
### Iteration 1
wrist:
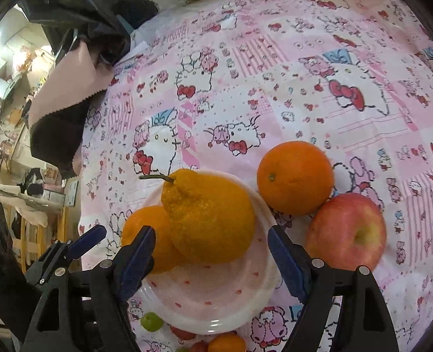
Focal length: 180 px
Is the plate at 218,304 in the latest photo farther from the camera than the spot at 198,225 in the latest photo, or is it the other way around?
The plate at 218,304 in the latest photo lies farther out.
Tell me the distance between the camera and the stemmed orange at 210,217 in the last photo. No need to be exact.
It's roughly 134 mm from the lens.

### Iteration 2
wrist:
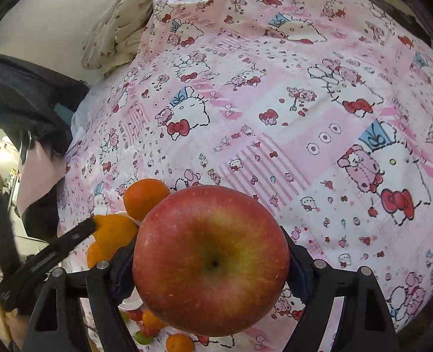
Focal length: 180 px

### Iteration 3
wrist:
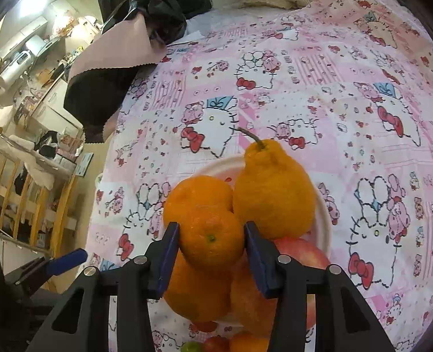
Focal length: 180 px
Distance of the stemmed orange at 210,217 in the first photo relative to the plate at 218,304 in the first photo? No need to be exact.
About 124 mm, straight-line.

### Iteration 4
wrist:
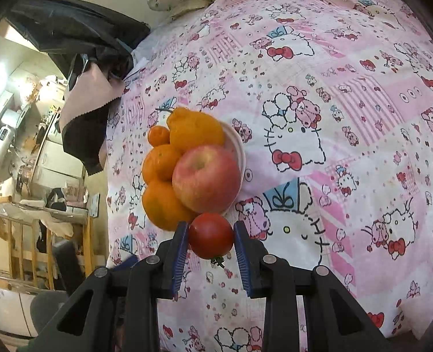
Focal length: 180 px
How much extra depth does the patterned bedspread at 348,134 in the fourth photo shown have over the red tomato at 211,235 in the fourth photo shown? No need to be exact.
Depth difference is 75 mm.
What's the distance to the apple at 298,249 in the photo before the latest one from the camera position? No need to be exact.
The depth is 107 mm.
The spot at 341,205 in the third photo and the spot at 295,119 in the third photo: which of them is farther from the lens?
My answer is the spot at 295,119 in the third photo.
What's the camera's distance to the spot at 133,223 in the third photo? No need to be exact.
Its depth is about 261 mm.
